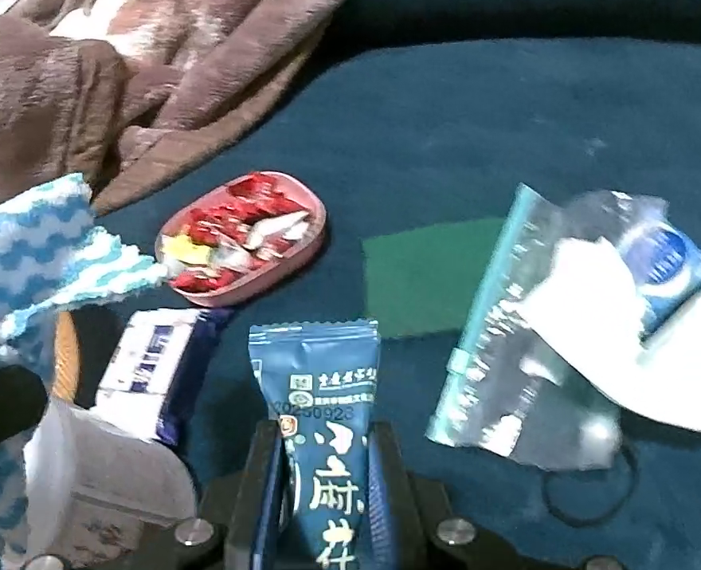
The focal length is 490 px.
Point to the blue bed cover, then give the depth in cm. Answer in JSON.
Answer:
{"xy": [685, 532], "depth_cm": 19.1}

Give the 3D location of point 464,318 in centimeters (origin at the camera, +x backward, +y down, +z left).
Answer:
(-31.0, 2.1, -7.4)

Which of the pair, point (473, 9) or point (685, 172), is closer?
point (685, 172)

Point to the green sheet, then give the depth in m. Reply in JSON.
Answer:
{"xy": [422, 284], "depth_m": 0.336}

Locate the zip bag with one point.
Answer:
[510, 324]

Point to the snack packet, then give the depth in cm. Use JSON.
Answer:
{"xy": [322, 445], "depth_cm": 10.7}

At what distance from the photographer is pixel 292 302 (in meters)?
0.36

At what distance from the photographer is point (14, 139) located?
44.6cm

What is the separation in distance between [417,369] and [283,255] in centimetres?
13.4

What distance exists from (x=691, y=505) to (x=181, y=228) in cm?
44.8

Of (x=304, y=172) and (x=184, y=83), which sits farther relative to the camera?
(x=184, y=83)

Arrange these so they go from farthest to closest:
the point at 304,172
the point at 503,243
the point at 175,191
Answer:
the point at 175,191 → the point at 304,172 → the point at 503,243

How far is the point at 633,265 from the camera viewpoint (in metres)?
0.27

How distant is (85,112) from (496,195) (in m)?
0.46

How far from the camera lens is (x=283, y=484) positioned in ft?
0.33

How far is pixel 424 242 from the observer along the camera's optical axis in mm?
361

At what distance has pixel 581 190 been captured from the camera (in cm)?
36.8

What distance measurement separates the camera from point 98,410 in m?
0.31

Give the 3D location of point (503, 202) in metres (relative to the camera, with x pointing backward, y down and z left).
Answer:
(-0.378, -0.068, -0.124)

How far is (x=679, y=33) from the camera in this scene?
0.48 metres

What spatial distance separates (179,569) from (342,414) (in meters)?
0.06
